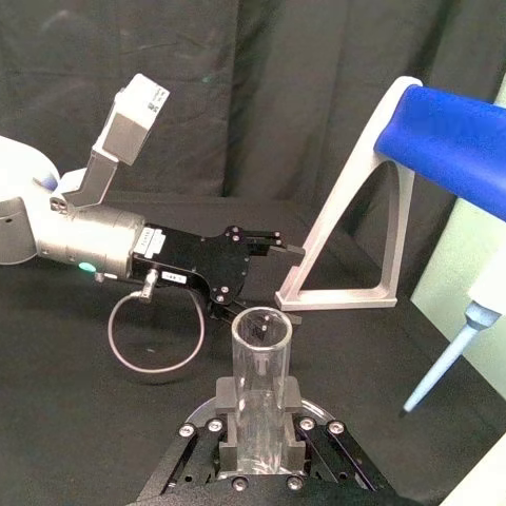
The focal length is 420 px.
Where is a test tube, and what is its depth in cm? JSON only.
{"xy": [263, 329], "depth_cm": 13.3}
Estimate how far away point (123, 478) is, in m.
0.301
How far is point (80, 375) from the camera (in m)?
0.377
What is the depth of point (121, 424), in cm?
33.9
